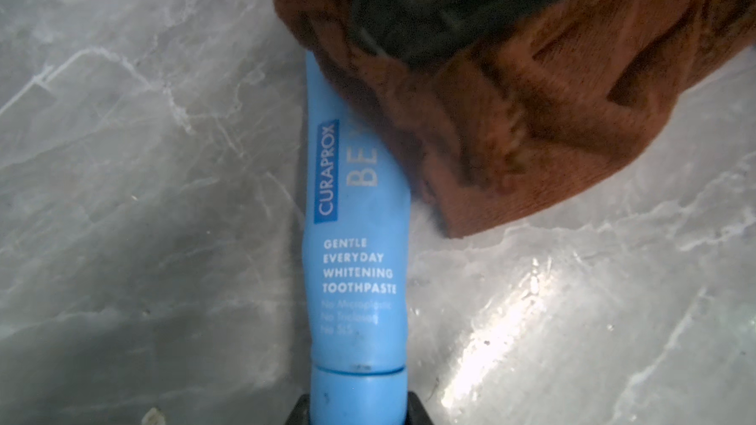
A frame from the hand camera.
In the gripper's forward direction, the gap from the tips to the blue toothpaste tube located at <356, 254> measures 1 centimetre.
